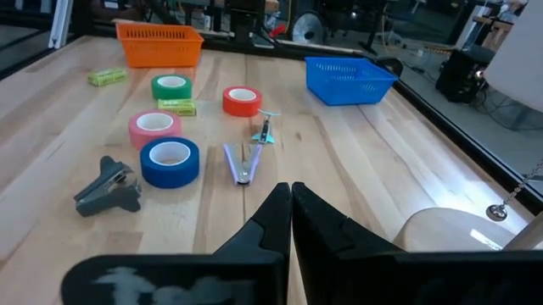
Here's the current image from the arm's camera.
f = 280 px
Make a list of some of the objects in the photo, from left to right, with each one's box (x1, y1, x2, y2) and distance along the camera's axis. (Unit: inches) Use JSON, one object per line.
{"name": "small green box", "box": [87, 68, 127, 86], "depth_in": 17.6}
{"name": "orange plastic basket", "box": [116, 23, 204, 68], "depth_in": 19.8}
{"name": "pink tape roll", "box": [128, 110, 182, 151], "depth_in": 13.3}
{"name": "blue tape roll", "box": [140, 137, 199, 189], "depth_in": 11.5}
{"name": "green tape roll", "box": [151, 75, 192, 100], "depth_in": 16.7}
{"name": "small green box", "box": [158, 99, 196, 116], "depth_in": 15.8}
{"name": "red tape roll", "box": [222, 86, 262, 117], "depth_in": 16.4}
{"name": "purple stapler", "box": [223, 144, 262, 185], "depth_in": 12.1}
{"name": "fan", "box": [292, 11, 327, 45], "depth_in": 130.7}
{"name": "blue plastic basket", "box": [305, 58, 397, 106], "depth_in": 19.0}
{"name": "black speaker", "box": [435, 45, 495, 103], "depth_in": 117.9}
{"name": "white lamp", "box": [484, 0, 543, 221], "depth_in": 5.7}

